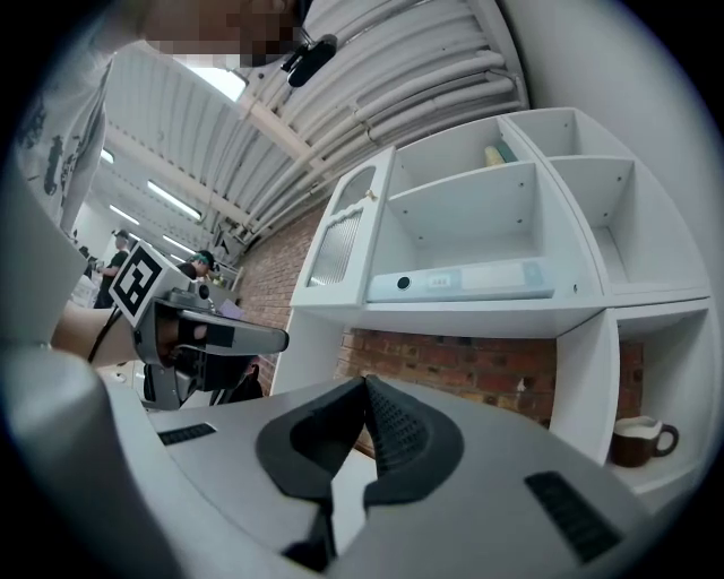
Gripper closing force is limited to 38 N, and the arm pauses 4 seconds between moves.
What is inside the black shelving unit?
The shelving unit is white, not black.
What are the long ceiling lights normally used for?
Lighting the room
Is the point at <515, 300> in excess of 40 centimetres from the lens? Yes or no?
No.
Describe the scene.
A gripper with black fingers points at a white shelving unit against a brick wall. The shelves hold a light blue binder-like item and a brown and white mug or pitcher, and one cabinet door stands open. People are visible in the background on the left, under a white ceiling with pipes and lights.
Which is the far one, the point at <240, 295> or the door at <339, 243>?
The point at <240, 295>.
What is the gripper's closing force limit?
The gripper's closing force is limited to 38 N.
